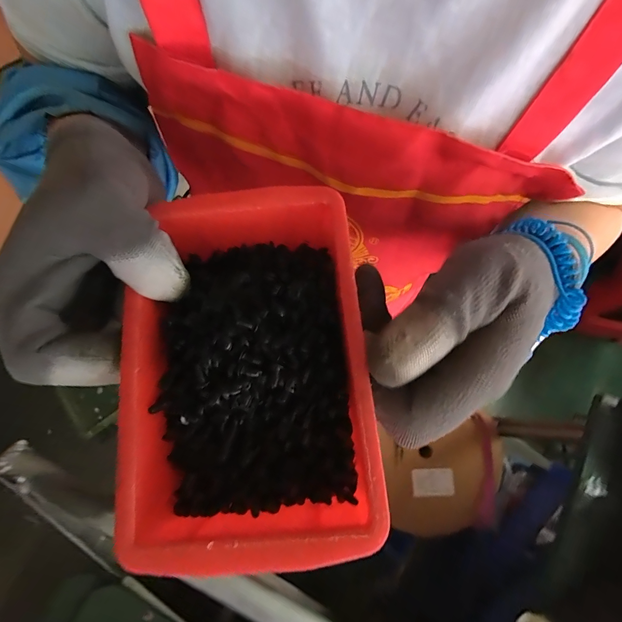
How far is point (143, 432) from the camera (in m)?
0.140
